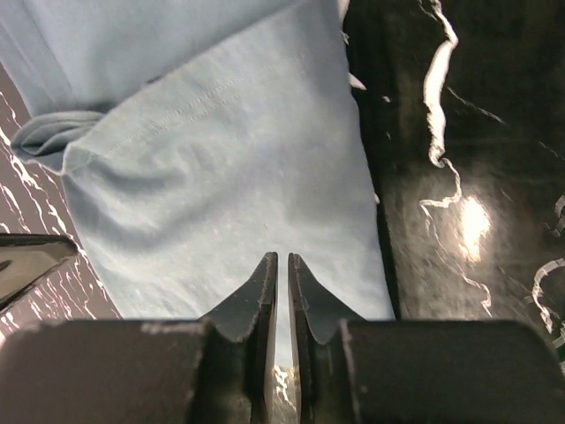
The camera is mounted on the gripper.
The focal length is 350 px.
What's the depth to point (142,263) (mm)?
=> 243 millimeters.
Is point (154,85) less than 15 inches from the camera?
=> Yes.
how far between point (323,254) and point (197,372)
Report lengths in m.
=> 0.140 meters.
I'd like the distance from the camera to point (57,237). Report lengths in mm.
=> 238 millimeters.
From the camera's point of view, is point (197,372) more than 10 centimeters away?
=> No.
